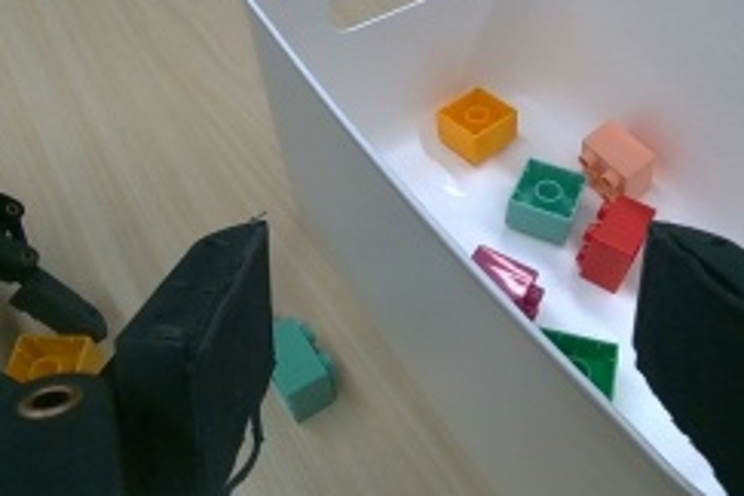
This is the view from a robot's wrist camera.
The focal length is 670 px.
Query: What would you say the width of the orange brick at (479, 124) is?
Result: 4.0 centimetres
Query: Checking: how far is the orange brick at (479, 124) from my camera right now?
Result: 35.5 centimetres
